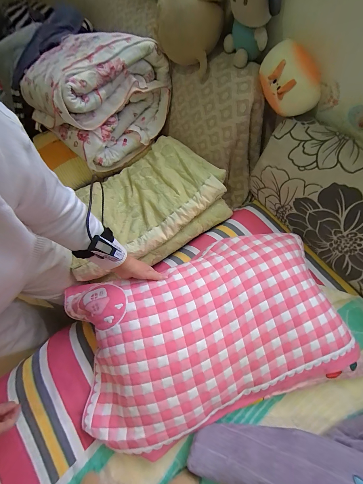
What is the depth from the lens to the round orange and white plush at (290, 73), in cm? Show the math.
Edges: (290, 39), (290, 117)
True size across the line of sight ≈ 22.5 cm
Apparent size = 117 − 39 = 78 px
Focal length ≈ 210 px
Depth = focal length × true size / apparent size = 210 × 22.5 / 78 = 60.6 cm
